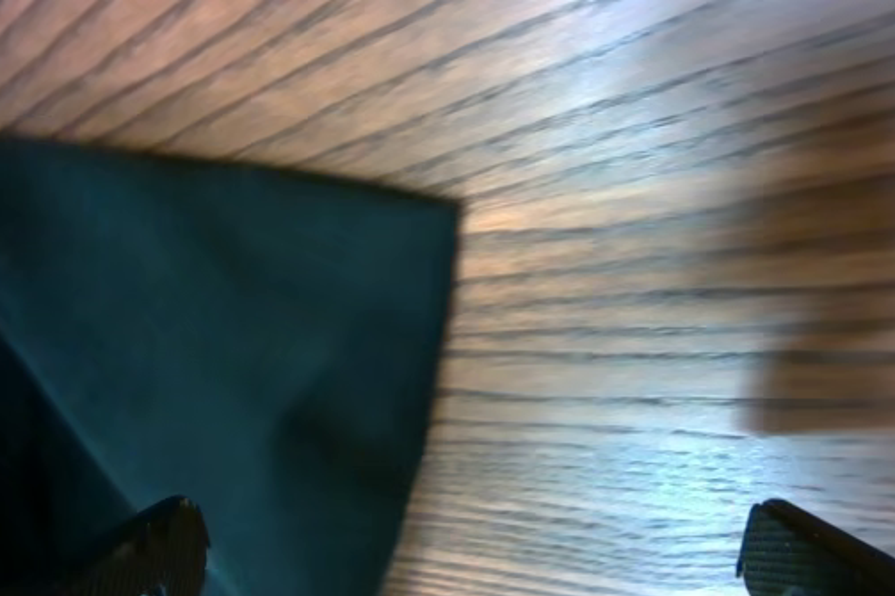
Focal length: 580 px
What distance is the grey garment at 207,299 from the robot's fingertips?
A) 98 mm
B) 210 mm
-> A
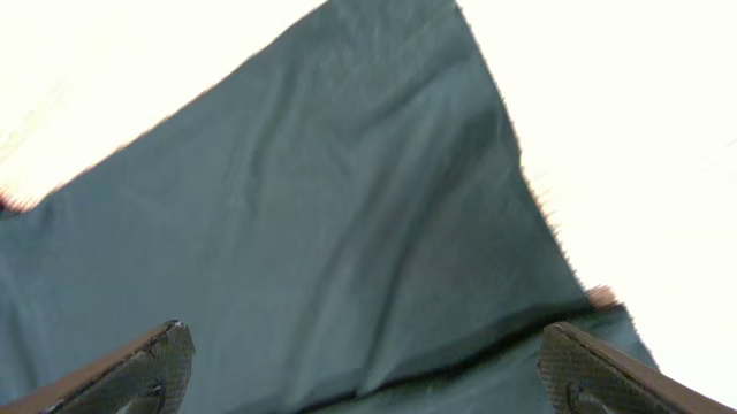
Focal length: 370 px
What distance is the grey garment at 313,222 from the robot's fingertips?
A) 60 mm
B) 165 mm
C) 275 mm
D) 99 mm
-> B
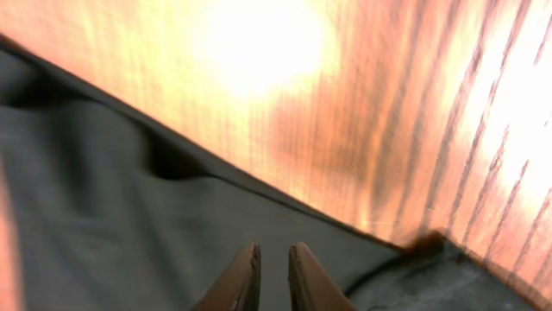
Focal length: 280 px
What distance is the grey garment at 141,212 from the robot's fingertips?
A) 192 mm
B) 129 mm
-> B
